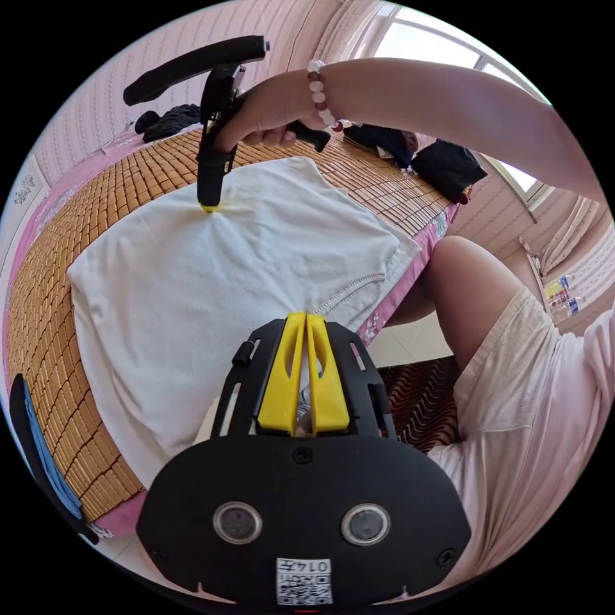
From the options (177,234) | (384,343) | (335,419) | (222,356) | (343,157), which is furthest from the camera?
(384,343)

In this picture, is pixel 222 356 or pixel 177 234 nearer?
pixel 222 356

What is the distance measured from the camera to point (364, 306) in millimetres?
236

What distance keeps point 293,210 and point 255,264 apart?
0.13 meters

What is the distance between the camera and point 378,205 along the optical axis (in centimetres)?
35.1

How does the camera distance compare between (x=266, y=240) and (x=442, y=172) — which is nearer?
(x=266, y=240)

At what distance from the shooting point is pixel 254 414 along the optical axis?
61mm

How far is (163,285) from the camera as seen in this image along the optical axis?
17.0 centimetres

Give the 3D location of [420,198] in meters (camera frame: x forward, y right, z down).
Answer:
(0.463, 0.364, -0.380)

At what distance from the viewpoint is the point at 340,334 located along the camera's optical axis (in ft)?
0.34

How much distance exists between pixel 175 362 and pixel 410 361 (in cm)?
103.2

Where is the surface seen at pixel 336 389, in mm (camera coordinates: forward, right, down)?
(73, 11, 33)

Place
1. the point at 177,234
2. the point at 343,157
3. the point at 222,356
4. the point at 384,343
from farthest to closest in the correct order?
the point at 384,343
the point at 343,157
the point at 177,234
the point at 222,356

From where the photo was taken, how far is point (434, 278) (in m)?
0.38

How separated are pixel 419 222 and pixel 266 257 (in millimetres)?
394

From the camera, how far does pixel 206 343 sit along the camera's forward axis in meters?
0.16

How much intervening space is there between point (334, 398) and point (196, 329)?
15.9 cm

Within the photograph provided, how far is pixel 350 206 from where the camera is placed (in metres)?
0.31

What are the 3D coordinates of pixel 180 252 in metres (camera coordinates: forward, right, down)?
(0.190, -0.169, -0.077)

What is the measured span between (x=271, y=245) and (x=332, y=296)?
10.4cm

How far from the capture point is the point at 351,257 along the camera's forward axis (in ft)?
0.83

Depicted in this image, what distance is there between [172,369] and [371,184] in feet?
1.84

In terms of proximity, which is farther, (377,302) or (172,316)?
(377,302)
